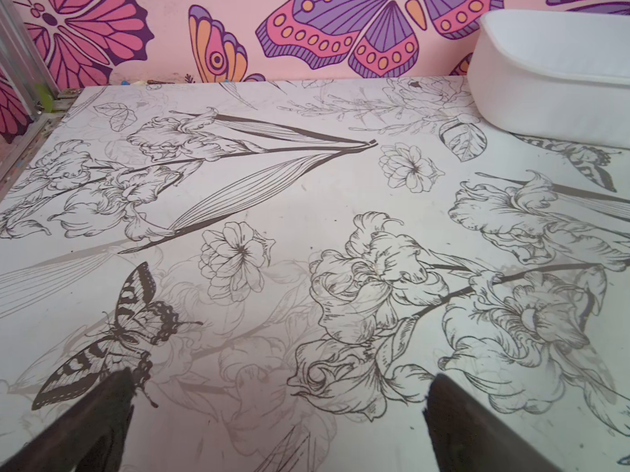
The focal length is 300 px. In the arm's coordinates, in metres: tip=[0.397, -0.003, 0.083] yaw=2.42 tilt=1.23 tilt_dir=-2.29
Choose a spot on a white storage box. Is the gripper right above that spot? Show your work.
White storage box: at (614, 81)
Spot straight below the gripper: (281, 439)
Gap right in the image ≈ 0.272 m
Gap up in the image ≈ 0.214 m
Image right, in the arm's axes = (cos(yaw), sin(yaw)) = (cos(2.42), sin(2.42)) = (-0.751, 0.661)
Image up, in the arm's axes = (-sin(yaw), cos(yaw)) = (-0.661, -0.751)
Move = gap right × image right + gap up × image up = 0.272 × (-0.751, 0.661) + 0.214 × (-0.661, -0.751) = (-0.346, 0.019) m
Target = tip + move = (0.397, -0.003) + (-0.346, 0.019) = (0.051, 0.016) m
Length of the move = √((-0.346)² + 0.019²) = 0.347 m
Lined up (within 0.02 m)? 0.347 ≥ 0.02, so no
